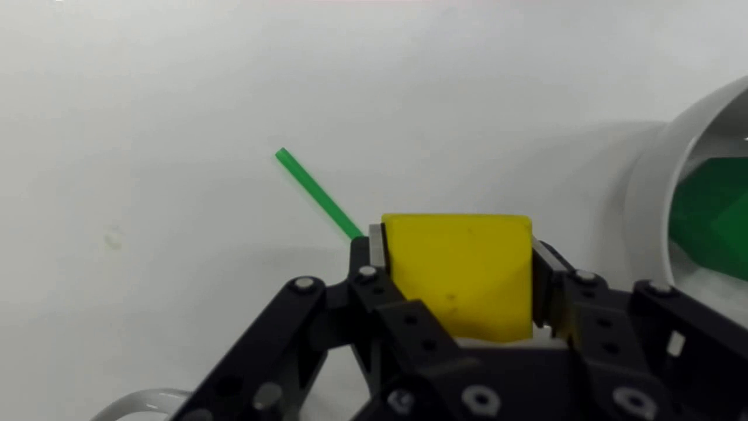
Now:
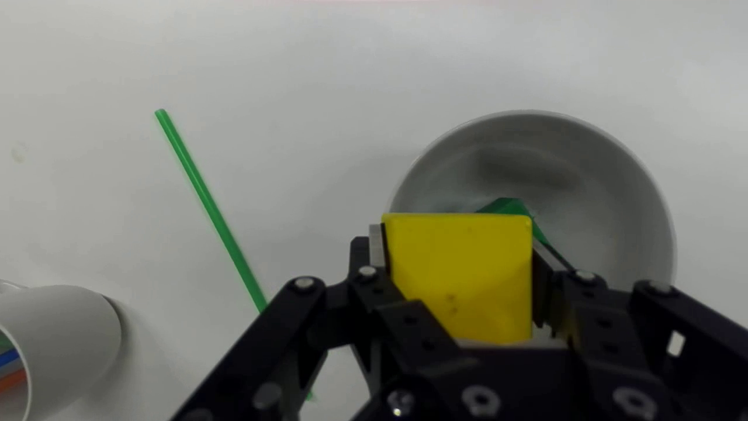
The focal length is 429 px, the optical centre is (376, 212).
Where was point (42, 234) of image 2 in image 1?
[169, 326]
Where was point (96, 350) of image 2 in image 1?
out of view
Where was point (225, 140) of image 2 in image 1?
[367, 168]
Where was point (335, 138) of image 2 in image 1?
[496, 136]
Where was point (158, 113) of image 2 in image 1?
[278, 154]
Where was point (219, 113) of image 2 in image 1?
[353, 138]
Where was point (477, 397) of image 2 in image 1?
on the gripper
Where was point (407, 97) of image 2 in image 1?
[572, 71]
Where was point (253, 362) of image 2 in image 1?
on the gripper
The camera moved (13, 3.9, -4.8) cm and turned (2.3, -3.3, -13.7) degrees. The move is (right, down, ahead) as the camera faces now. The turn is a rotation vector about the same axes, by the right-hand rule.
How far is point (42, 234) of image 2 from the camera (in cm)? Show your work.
In image 1: (169, 326)
Lens distortion: small
With the camera's turn undone = (169, 326) rotated by (-2.3, 3.3, 13.7) degrees = (174, 292)
Parallax in x = 174 - 42 = 132 px
Pixels from centre = 174 - 376 = -202 px
Depth = (focal length * move right - pixels from centre * move ahead) / parallax = (429 * 13 - (-202) * (-4.8)) / 132 = (5577 - 969.6) / 132 = 4607.4 / 132 = 34.9 cm
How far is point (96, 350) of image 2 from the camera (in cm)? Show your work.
In image 1: out of view, so can't triangulate
Estimated depth ~ 31.2 cm
